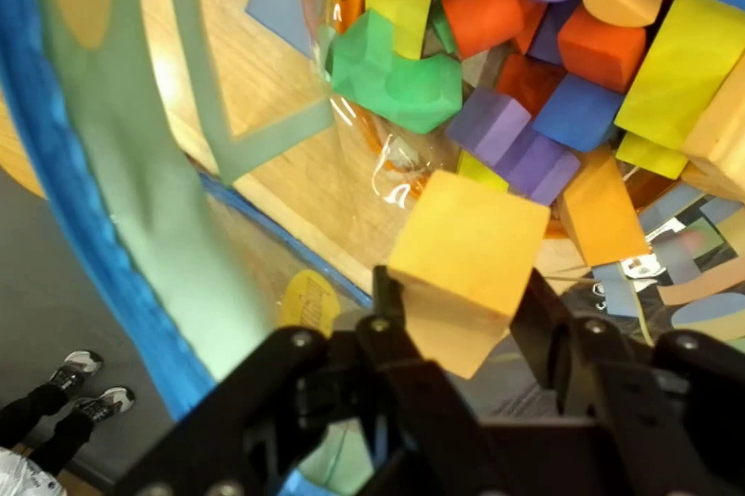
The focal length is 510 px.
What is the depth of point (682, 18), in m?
0.235
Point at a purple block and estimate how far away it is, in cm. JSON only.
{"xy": [490, 123], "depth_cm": 29.2}
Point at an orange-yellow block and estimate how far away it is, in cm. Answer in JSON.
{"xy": [470, 239], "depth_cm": 14.5}
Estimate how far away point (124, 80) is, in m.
0.153
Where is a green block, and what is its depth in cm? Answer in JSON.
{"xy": [400, 86], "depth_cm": 31.9}
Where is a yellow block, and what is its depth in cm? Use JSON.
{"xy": [689, 72], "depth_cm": 24.4}
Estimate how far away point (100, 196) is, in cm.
14.8
